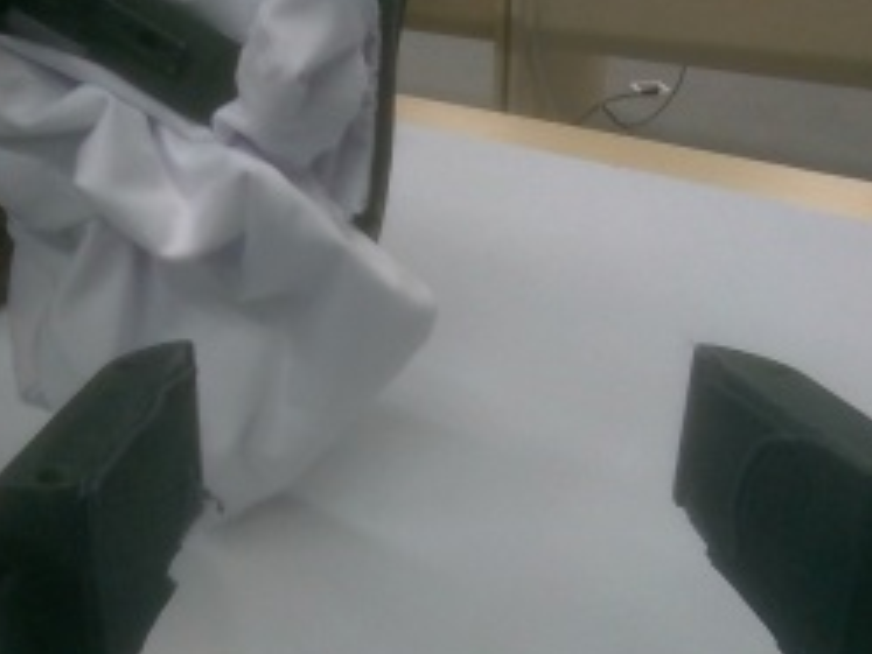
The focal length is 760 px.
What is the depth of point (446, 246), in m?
0.427
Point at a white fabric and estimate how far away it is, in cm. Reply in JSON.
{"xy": [187, 243], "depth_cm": 19.8}
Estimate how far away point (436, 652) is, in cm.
23.0
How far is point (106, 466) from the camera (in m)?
0.072
